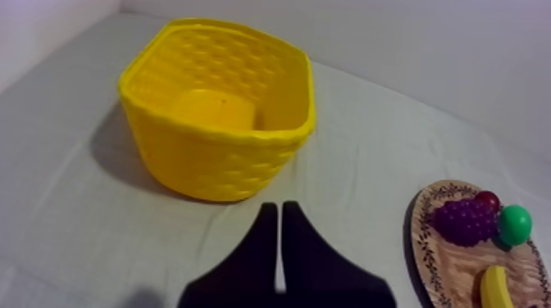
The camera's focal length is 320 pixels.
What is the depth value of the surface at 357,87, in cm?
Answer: 65.4
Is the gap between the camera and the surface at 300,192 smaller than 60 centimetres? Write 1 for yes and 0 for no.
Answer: 1
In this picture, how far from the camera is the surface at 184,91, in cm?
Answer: 44.6
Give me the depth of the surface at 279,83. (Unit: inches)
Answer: 17.2
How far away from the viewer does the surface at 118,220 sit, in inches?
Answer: 11.8
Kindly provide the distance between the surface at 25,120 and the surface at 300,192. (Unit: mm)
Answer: 412
